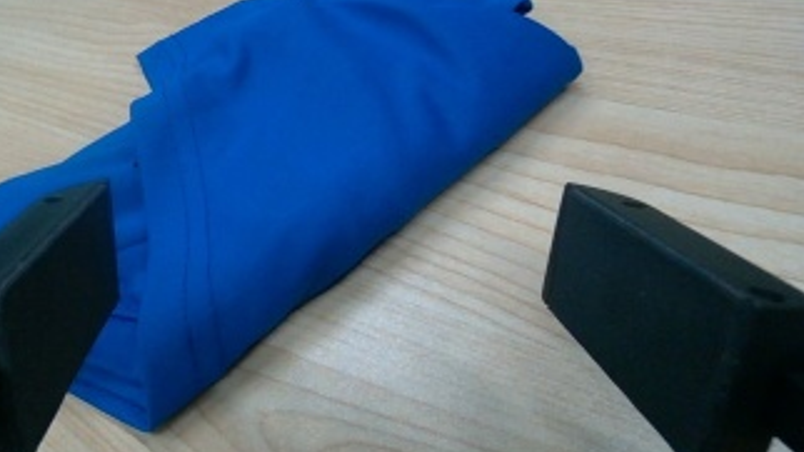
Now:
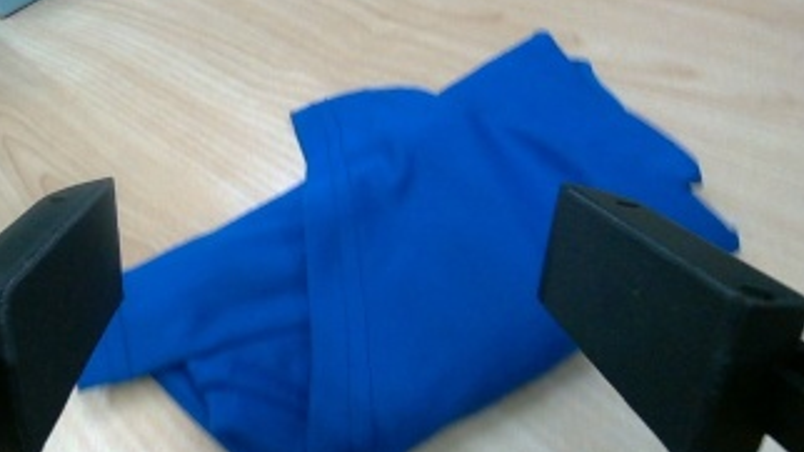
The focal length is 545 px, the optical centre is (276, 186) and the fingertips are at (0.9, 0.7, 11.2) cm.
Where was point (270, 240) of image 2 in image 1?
[111, 162]
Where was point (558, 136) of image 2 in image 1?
[397, 5]
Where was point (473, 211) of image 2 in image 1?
[321, 81]
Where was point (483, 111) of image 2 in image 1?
out of view
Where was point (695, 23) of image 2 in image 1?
out of view
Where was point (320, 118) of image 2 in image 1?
[166, 48]
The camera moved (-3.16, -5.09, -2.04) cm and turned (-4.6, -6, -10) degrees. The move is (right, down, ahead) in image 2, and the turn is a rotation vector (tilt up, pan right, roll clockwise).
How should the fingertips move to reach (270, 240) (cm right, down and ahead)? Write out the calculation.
In image 1: (111, 162)
Lens distortion: small
With the camera's turn undone = (111, 162) rotated by (4.6, 6, 10) degrees = (180, 96)
Parallax in y = 96 - 240 = -144 px
Pixels from centre = 96 - 186 = -90 px
Depth = (focal length * move down - pixels from centre * move ahead) / parallax = (545 * (-5.09) - (-90) * (-2.04)) / (-144) = (-2774.05 - 183.6) / (-144) = -2957.65 / (-144) = 20.5 cm
Right of the camera = (x - centre x) * depth / focal length = (270 - 276) * 20.5 / 545 = -0.2 cm
Down from the camera = (y - centre y) * depth / focal length = (240 - 186) * 20.5 / 545 = 2.0 cm
From the fingertips = (right, down, depth) - fingertips = (-0.2, 2.0, 20.5) - (0.9, 0.7, 11.2) = (-1.1, 1.3, 9.3) cm
Between the fingers? no
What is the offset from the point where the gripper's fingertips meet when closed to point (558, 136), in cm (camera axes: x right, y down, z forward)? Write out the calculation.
In image 1: (397, 5)
Lens distortion: small
With the camera's turn undone = (397, 5) rotated by (4.6, 6, 10) degrees = (499, -21)
Parallax in y = -21 - 136 = -157 px
Pixels from centre = -21 - 186 = -207 px
Depth = (focal length * move down - pixels from centre * move ahead) / parallax = (545 * (-5.09) - (-207) * (-2.04)) / (-157) = (-2774.05 - 422.28) / (-157) = -3196.33 / (-157) = 20.4 cm
Right of the camera = (x - centre x) * depth / focal length = (558 - 276) * 20.4 / 545 = 10.6 cm
Down from the camera = (y - centre y) * depth / focal length = (136 - 186) * 20.4 / 545 = -1.9 cm
From the fingertips = (right, down, depth) - fingertips = (10.6, -1.9, 20.4) - (0.9, 0.7, 11.2) = (9.7, -2.6, 9.2) cm
Between the fingers? no
